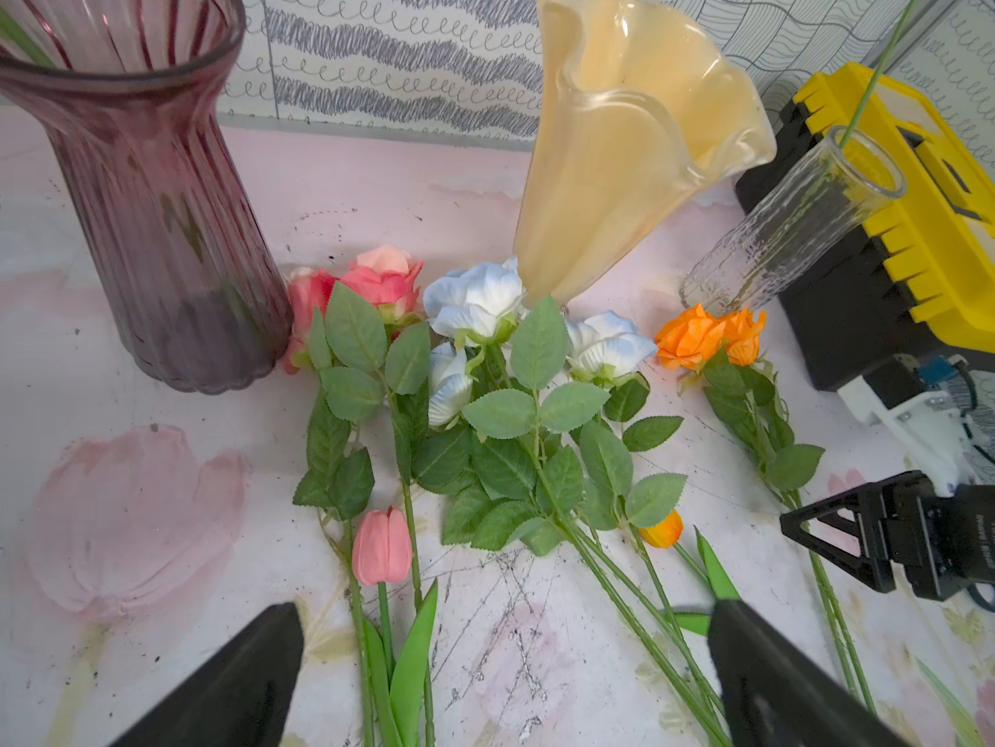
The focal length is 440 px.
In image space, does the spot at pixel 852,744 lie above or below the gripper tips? The spot at pixel 852,744 appears below the gripper tips in the camera image.
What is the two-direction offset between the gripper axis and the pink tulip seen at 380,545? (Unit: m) It's 0.076 m left and 0.119 m down in the gripper's frame.
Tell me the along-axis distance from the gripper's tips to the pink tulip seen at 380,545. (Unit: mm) That'd be 136 mm.
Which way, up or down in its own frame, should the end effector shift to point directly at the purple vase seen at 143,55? It's up in the gripper's frame.
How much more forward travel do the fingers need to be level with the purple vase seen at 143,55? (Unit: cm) 16.8 cm along the approach axis.
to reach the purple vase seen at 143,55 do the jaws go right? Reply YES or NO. NO
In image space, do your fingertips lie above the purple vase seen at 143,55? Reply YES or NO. NO.
